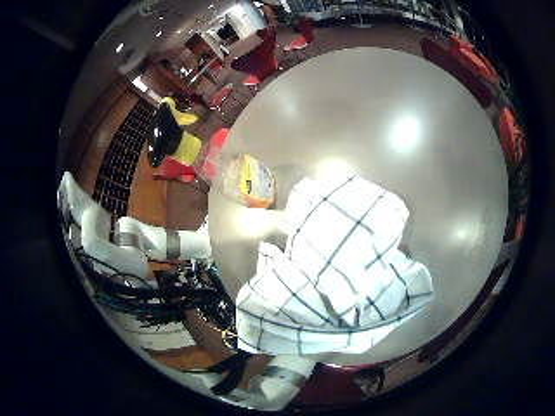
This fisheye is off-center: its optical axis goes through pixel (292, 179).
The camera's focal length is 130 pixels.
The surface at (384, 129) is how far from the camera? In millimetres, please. about 230 millimeters
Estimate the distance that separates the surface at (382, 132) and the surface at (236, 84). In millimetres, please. about 3232 millimeters
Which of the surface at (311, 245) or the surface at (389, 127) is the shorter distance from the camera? the surface at (311, 245)
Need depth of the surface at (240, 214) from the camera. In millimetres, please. about 284 millimeters
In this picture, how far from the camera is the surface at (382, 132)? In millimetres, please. about 229 millimeters
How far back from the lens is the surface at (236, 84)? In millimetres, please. about 2365 millimeters
